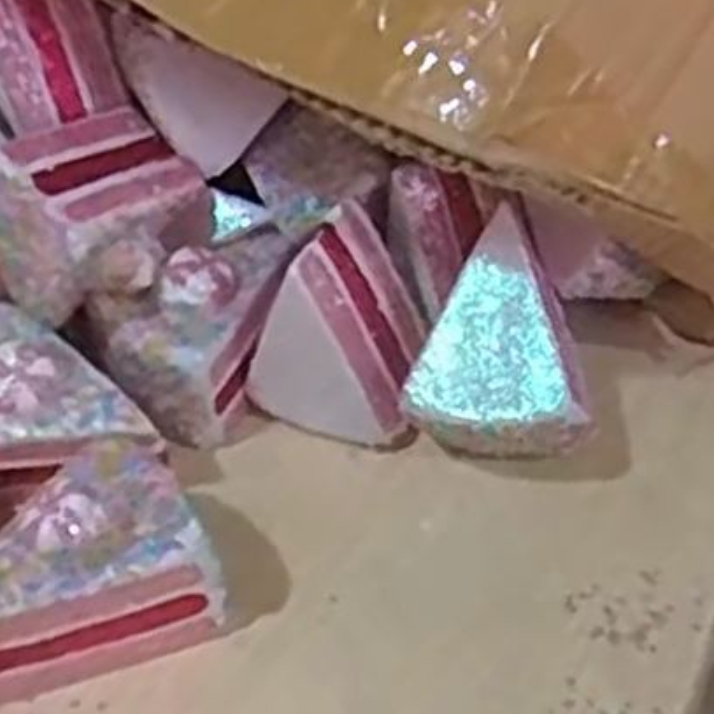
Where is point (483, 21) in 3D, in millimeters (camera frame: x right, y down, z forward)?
(42, -113, 420)

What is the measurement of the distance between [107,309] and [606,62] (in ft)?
0.731

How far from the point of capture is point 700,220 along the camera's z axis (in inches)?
18.68

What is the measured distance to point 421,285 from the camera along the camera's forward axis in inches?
20.78

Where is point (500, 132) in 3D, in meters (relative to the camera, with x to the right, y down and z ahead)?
(0.049, -0.076, 0.427)

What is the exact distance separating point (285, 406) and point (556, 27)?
0.623ft

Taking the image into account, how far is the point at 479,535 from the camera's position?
0.488m

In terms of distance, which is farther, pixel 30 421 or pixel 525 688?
pixel 30 421

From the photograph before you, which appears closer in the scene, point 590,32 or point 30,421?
point 590,32

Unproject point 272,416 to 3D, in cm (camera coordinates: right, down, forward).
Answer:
(-3.4, 2.4, 53.6)

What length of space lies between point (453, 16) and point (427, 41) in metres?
0.013

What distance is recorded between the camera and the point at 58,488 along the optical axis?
44.1cm

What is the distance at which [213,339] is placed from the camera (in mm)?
514

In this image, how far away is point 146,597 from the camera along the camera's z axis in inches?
17.12

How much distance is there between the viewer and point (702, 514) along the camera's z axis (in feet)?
1.618

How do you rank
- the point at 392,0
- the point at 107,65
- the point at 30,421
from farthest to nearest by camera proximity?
the point at 107,65 > the point at 30,421 > the point at 392,0

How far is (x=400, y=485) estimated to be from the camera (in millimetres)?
509

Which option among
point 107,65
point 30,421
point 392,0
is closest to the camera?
point 392,0

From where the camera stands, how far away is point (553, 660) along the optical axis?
0.443 m

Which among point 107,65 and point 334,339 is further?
point 107,65

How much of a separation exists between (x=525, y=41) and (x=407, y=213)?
4.46 inches

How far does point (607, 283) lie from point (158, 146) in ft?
0.646
